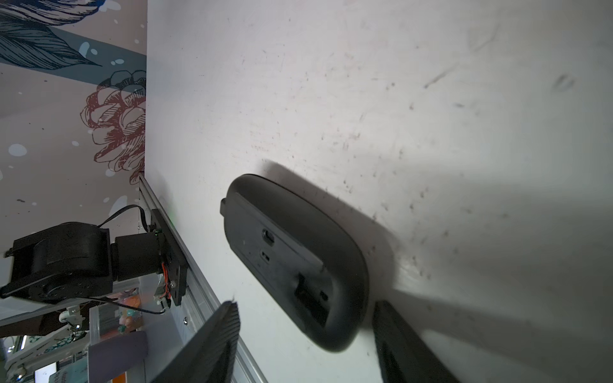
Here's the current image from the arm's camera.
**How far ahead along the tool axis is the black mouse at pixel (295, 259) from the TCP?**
around 0.013 metres

